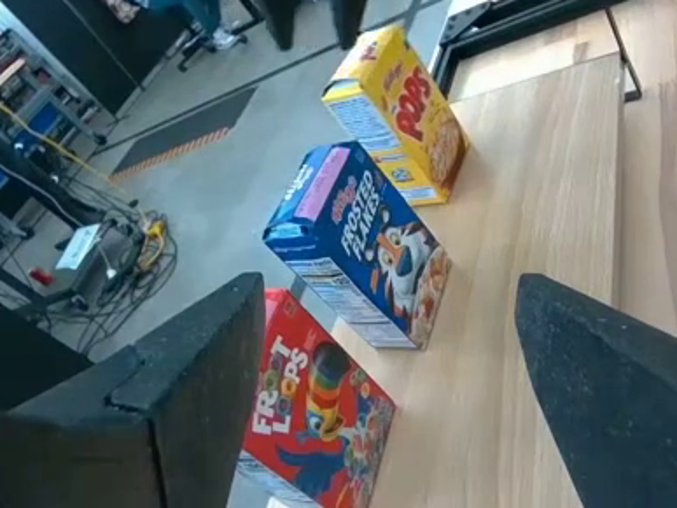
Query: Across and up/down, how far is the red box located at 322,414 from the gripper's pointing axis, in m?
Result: To line the gripper up with the red box located at 322,414 in its own frame, it should move 0.020 m to the left and 0.146 m down.
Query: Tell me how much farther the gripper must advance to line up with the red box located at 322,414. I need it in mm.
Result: Along where the gripper points, the separation between its tips and the red box located at 322,414 is 136 mm.
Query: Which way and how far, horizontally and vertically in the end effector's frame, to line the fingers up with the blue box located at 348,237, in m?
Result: The sideways and vertical offset from the gripper's axis to the blue box located at 348,237 is 0.006 m to the left and 0.074 m down.
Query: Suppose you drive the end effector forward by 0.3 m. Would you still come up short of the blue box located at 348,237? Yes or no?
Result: no
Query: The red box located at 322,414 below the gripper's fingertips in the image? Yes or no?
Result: Yes.
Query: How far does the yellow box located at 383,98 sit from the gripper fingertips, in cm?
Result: Measured at the fingertips, my distance to the yellow box located at 383,98 is 29.9 cm.
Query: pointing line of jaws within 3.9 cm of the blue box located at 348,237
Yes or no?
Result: no
